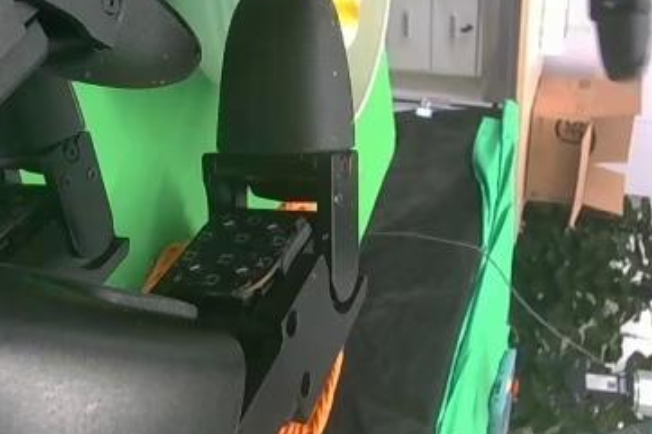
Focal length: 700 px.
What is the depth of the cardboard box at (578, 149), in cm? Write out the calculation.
Physical size ~ 42.0 cm
Edge pixels: (569, 203), (592, 76)
Apparent size = sqrt((592 - 569)**2 + (203 - 76)**2) = 129 px
Distance = focal length * physical size / apparent size = 700 * 42.0 / 129 = 227.9 cm
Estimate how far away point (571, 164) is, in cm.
223.8
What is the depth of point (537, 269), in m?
4.159
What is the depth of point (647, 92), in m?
2.261
